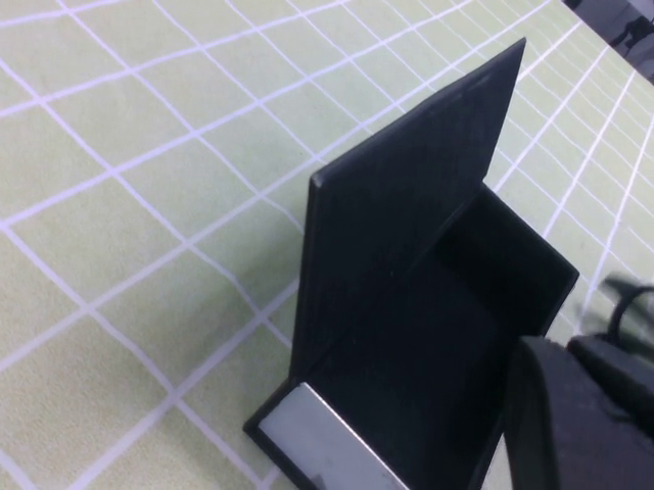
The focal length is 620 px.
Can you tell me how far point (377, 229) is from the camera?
0.193 m

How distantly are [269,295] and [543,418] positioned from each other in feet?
0.541

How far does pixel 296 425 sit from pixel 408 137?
96 millimetres

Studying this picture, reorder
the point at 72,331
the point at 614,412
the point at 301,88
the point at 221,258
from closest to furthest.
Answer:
1. the point at 614,412
2. the point at 72,331
3. the point at 221,258
4. the point at 301,88

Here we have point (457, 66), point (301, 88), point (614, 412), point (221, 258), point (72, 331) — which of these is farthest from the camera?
point (457, 66)

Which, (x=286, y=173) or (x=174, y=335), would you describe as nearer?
(x=174, y=335)

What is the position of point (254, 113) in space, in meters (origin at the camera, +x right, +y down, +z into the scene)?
(-0.033, -0.068, 0.300)

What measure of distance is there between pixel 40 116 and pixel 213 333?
0.107 meters

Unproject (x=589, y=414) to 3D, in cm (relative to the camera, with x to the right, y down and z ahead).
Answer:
(3.4, 2.1, 8.0)

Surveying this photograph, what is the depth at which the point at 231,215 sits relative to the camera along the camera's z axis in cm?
25.3

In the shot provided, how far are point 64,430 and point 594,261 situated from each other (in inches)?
12.47

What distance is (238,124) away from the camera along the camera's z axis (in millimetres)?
289

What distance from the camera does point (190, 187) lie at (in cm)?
25.2

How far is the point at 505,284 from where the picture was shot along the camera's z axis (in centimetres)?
26.8

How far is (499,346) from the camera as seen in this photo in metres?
0.242

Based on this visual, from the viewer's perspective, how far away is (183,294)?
8.66 inches

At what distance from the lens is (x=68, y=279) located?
0.665ft

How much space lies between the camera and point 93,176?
0.231m

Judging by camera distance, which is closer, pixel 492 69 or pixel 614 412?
pixel 614 412

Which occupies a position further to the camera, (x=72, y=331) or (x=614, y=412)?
(x=72, y=331)

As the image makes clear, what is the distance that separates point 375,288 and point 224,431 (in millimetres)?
69

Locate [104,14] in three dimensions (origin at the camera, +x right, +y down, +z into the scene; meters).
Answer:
(-0.102, -0.112, 0.290)

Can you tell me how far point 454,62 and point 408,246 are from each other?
26.1cm
